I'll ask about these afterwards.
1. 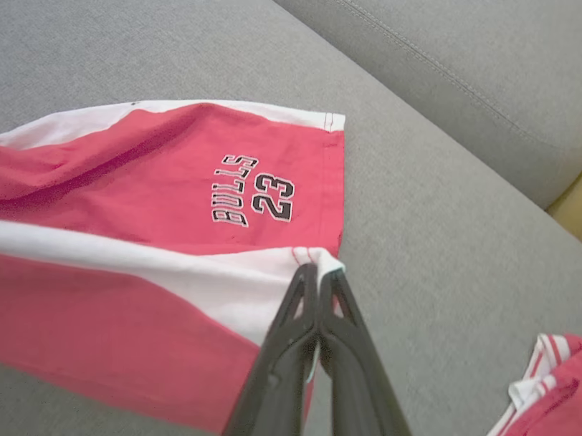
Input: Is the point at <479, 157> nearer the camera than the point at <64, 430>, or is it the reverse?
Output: point at <64, 430>
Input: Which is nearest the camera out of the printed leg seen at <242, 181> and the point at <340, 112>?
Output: printed leg seen at <242, 181>
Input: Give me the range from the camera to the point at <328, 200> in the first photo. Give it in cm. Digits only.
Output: 28.1
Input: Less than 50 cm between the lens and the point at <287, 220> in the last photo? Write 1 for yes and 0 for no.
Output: 1
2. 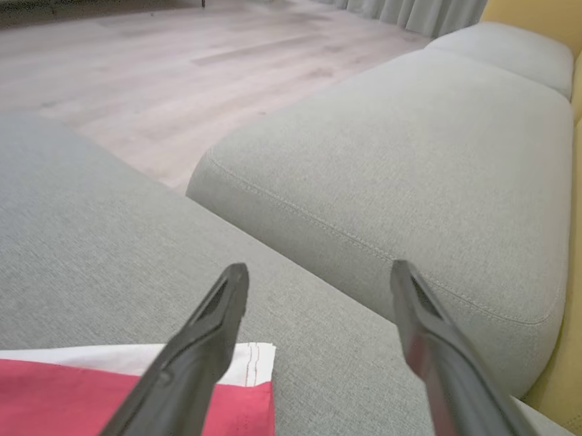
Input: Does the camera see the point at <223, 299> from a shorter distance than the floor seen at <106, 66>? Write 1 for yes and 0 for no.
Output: 1
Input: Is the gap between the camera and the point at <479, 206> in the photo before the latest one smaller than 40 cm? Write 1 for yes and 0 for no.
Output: 1
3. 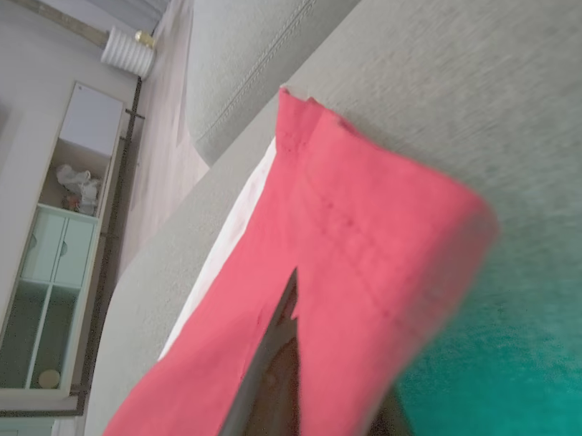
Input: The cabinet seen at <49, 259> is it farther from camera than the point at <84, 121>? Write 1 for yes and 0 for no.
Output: 0
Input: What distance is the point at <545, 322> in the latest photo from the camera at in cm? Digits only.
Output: 7.7
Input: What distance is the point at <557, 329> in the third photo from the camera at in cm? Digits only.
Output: 7.5
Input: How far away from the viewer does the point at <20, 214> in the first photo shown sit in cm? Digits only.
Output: 24.7
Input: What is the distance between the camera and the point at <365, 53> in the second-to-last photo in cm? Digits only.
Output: 238.0
